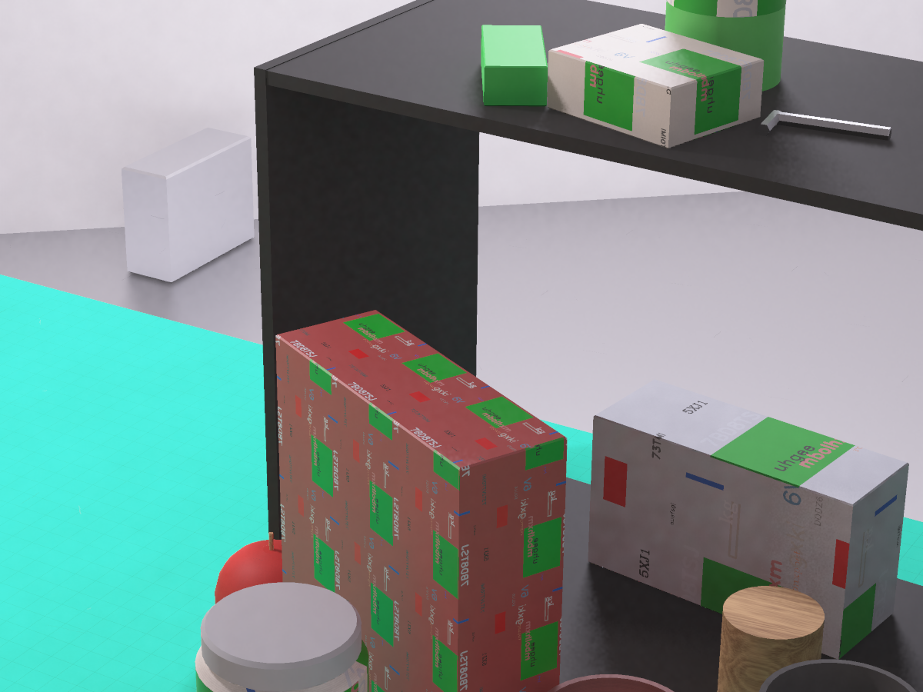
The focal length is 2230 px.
Along the depth axis, the box at (x=744, y=508) lies beyond the jar at (x=282, y=642) by 0.22 metres.
From the viewpoint of this photo, the spot at pixel (x=400, y=0) is 4.08 metres away.
Of the spot at pixel (x=481, y=349) and the hex key at (x=823, y=125), the one sitting further away is the spot at pixel (x=481, y=349).
Seen from the camera, the spot at pixel (x=886, y=339) lies at a depth of 3.74 metres.
